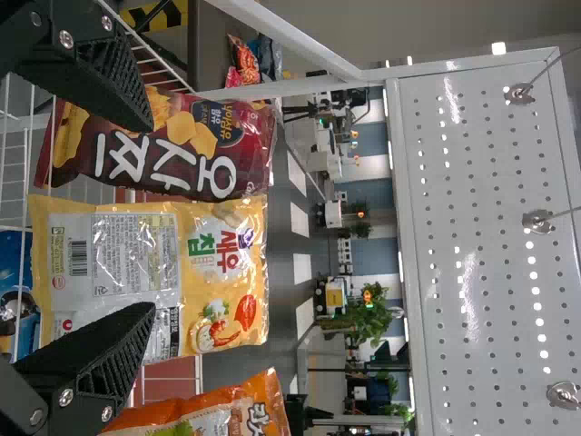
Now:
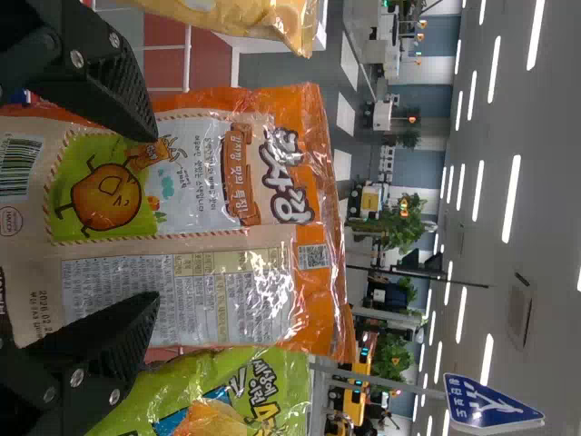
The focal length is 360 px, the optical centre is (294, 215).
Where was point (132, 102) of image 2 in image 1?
on the gripper
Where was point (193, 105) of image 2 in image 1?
[209, 404]
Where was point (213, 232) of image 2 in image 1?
out of view
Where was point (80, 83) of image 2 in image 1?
on the gripper
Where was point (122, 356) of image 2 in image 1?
on the gripper
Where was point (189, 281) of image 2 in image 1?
out of view
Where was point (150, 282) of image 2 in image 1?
out of view
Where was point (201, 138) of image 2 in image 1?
[216, 426]
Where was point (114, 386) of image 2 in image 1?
on the gripper
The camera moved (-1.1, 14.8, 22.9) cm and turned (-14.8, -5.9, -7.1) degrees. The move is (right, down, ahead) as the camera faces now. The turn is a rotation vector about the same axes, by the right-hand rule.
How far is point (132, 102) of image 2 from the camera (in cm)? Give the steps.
Match in image 1: it moves with the camera, so can't triangulate
Depth by eye ≈ 14.1 cm
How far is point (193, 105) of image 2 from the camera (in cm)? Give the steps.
Match in image 1: (209, 404)
Lens distortion: small
Corrected for the turn = (209, 404) rotated by (14.8, 5.9, 7.1) degrees = (238, 287)
Disparity in y = 287 - 105 = 182 px
Pixels from centre = 287 - 215 = 72 px
Depth = (focal length * move down - pixels from centre * move ahead) / disparity = (360 * 14.8 - 72 * 22.9) / 182 = (5328 - 1648.8) / 182 = 3679.2 / 182 = 20.2 cm
